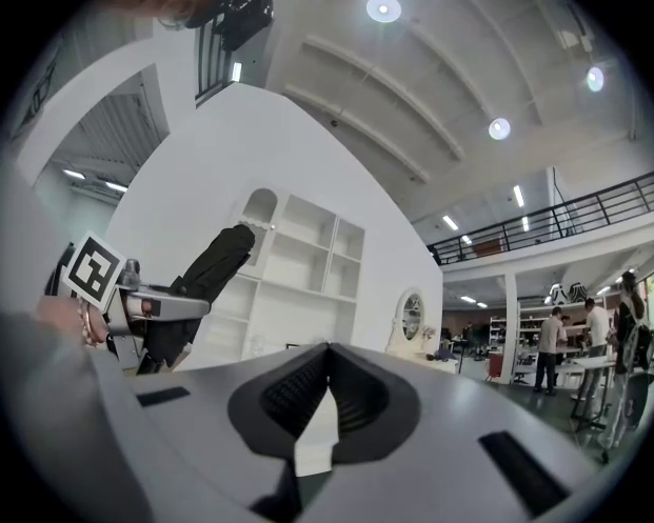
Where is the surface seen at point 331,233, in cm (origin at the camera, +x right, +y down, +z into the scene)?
(3.2, -21.7, 119.2)

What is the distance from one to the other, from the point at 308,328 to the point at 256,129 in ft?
6.220

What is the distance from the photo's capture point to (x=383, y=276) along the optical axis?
1617mm

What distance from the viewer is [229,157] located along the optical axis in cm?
106.6

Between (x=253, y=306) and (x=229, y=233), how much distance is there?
71.9cm

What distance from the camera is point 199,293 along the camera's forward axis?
0.599 ft

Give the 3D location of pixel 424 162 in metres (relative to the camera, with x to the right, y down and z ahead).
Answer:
(3.212, -3.316, 4.248)

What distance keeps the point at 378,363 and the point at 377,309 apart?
1.568 metres

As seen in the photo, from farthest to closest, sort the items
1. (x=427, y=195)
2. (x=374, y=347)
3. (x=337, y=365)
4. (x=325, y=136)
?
(x=427, y=195) > (x=325, y=136) > (x=374, y=347) > (x=337, y=365)

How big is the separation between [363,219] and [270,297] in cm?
119.7

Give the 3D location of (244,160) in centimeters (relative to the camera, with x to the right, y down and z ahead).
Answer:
(-69.5, -85.2, 113.0)

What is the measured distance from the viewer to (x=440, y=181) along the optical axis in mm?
4387

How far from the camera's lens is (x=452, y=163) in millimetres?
3861

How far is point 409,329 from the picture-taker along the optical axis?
5.736 feet

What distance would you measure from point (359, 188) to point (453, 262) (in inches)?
146.16

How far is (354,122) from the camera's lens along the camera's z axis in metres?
3.556

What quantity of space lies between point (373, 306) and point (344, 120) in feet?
15.742

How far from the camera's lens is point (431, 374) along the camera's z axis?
60 millimetres

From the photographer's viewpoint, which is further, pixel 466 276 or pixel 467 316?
pixel 467 316

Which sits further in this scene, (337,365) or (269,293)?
(269,293)

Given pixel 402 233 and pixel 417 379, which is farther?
pixel 402 233

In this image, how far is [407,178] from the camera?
474.4cm

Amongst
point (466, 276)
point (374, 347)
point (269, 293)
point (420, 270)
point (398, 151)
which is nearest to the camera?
point (269, 293)
